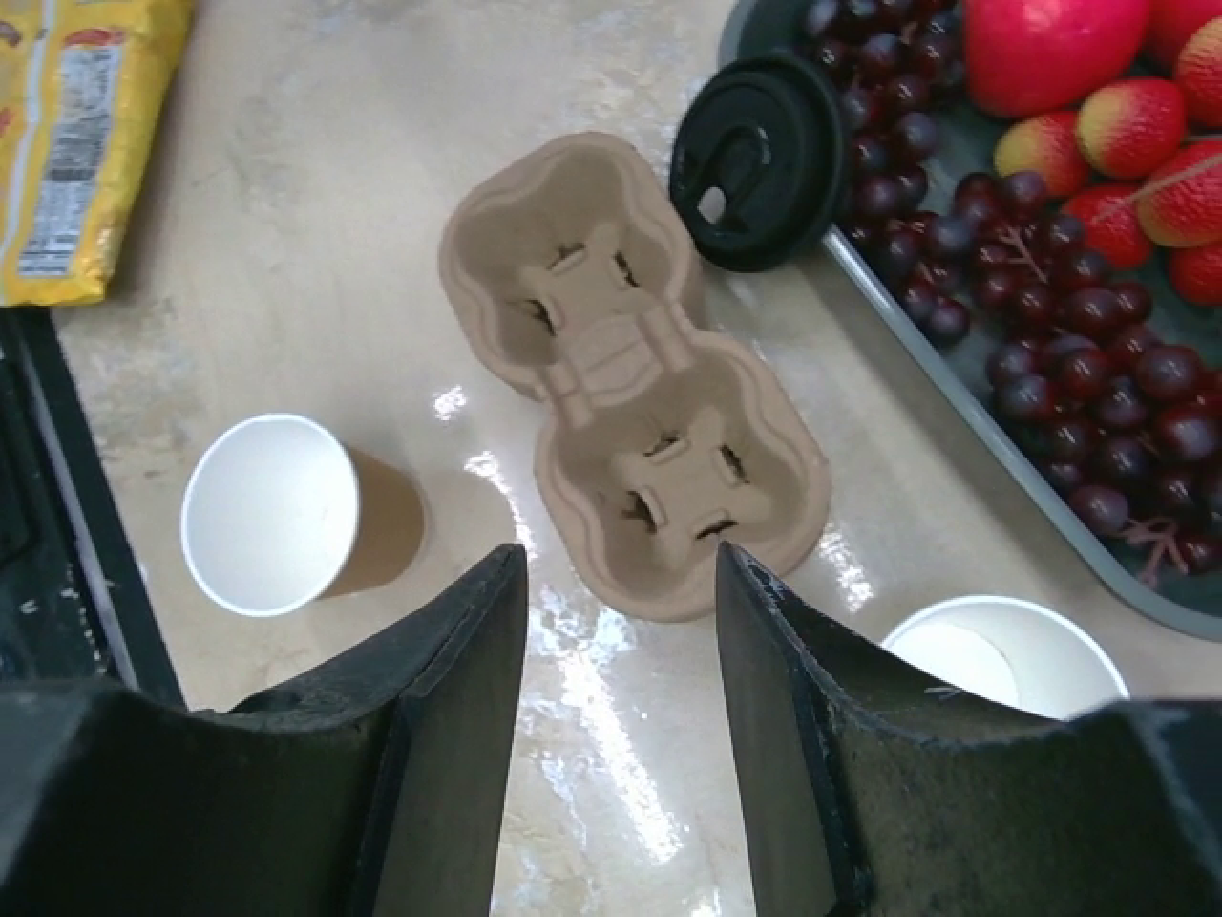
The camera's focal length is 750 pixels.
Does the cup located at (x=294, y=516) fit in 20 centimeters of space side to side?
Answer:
Yes.
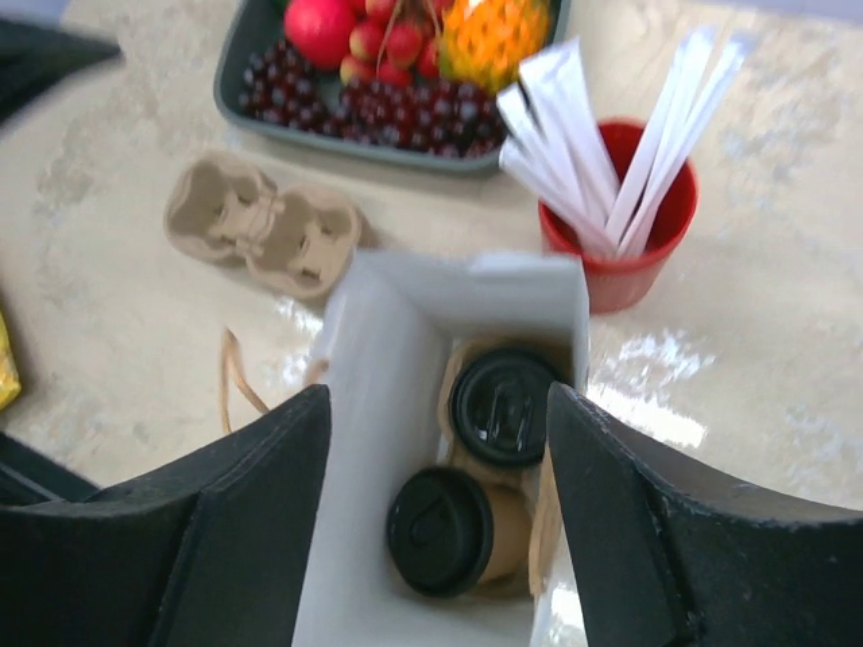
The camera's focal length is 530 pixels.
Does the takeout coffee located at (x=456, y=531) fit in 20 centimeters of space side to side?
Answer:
Yes.
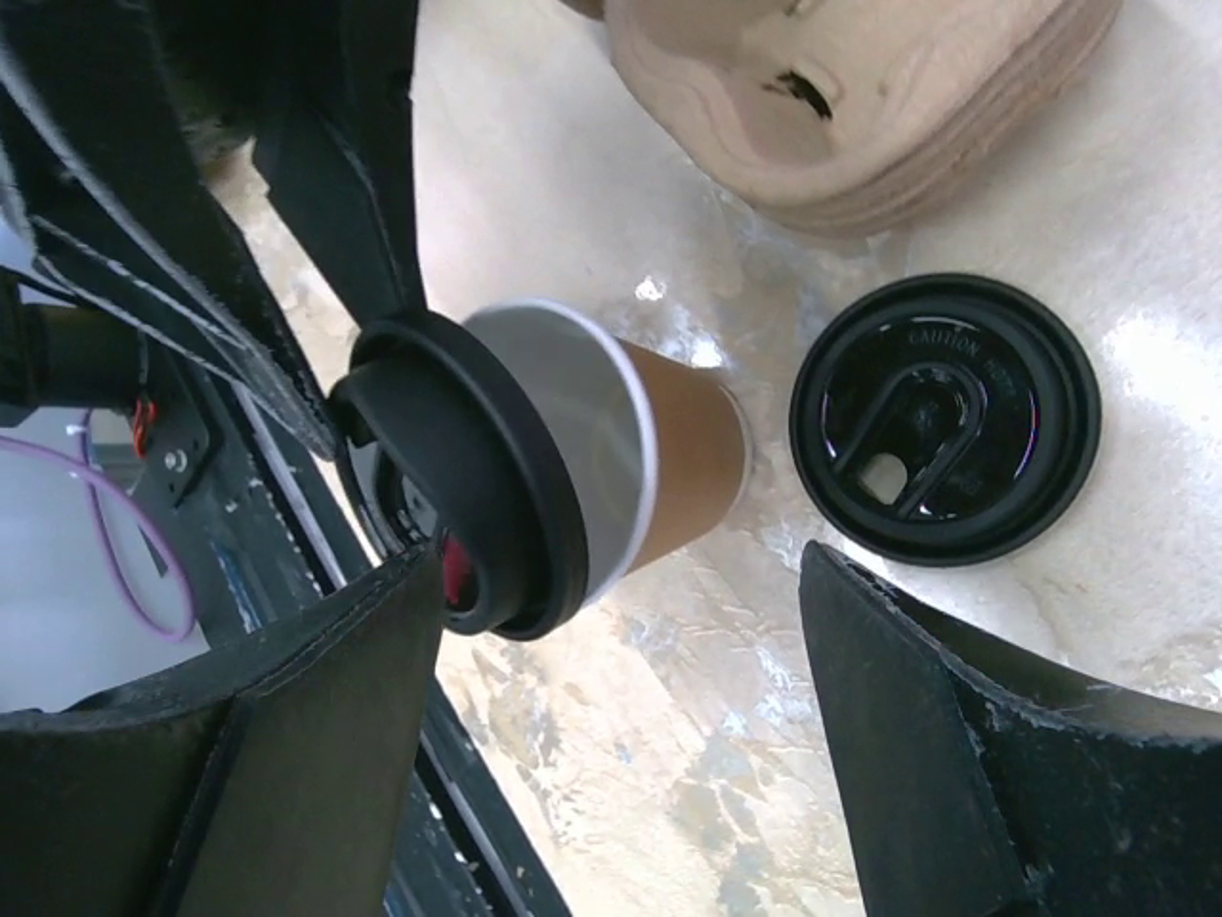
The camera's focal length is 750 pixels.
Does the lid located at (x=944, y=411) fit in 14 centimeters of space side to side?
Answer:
Yes.
